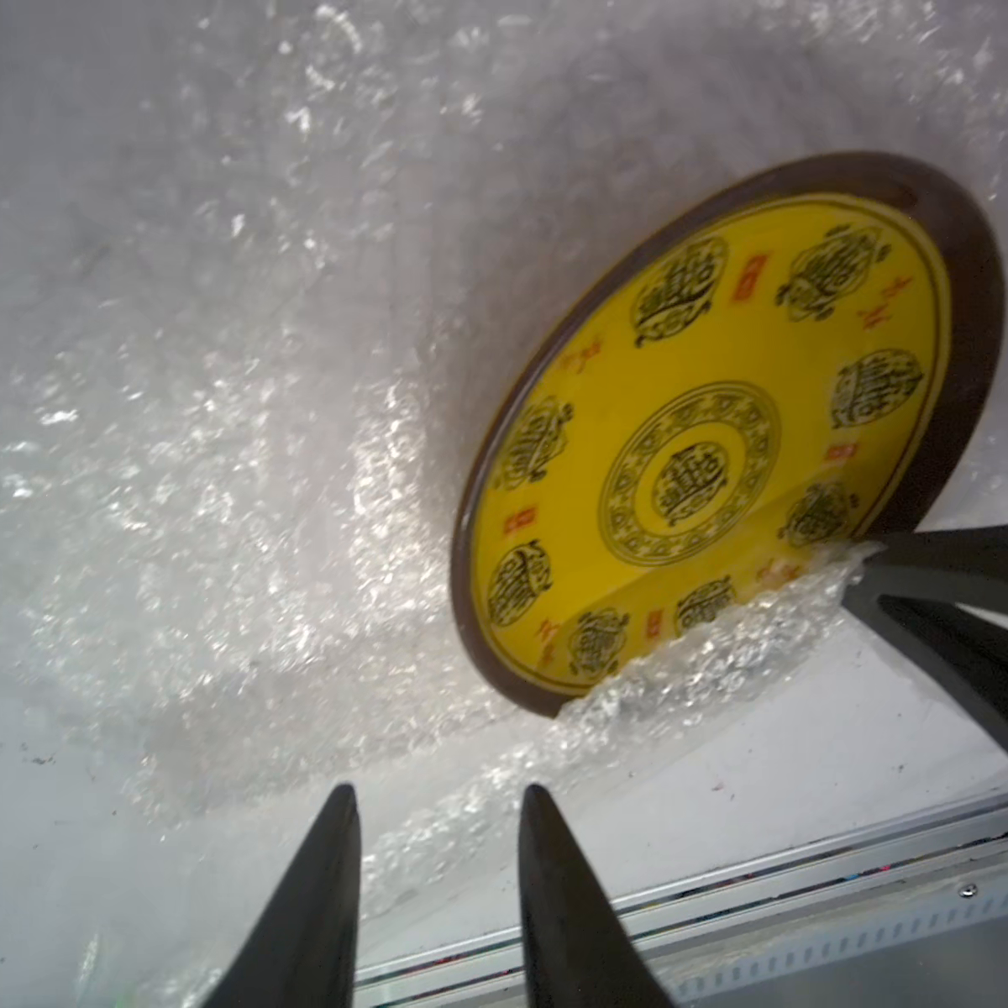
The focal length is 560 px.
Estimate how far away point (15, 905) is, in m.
0.229
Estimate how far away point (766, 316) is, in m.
0.143
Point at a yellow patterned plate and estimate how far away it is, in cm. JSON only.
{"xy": [742, 411], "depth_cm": 15.6}
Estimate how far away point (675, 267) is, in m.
0.131
